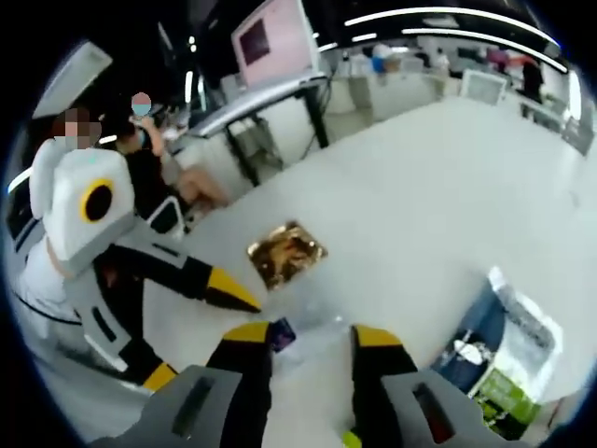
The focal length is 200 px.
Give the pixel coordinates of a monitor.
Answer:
[270, 42]

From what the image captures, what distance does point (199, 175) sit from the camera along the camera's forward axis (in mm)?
1229

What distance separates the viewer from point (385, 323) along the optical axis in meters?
0.117

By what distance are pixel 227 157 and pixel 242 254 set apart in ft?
4.803

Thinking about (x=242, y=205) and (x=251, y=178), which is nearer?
(x=242, y=205)

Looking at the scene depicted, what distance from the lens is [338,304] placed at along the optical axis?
0.137 meters

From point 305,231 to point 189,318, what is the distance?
153mm

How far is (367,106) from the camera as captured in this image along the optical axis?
8.265 feet

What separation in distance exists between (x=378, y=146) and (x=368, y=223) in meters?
0.184

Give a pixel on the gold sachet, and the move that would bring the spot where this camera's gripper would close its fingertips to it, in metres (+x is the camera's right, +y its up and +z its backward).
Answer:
[284, 252], offset (-0.036, 0.037, -0.058)

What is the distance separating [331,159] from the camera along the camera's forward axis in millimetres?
299

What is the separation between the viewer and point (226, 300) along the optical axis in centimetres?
13.9

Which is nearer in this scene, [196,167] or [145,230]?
[145,230]

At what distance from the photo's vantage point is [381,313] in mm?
123

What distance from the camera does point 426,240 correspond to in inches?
5.92

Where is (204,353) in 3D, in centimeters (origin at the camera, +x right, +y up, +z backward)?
(-9.3, -10.5, -13.2)

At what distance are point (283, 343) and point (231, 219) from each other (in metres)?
0.188

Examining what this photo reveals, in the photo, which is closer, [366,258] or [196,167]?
[366,258]

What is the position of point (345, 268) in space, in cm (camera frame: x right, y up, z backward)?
(2.8, -2.9, -15.7)
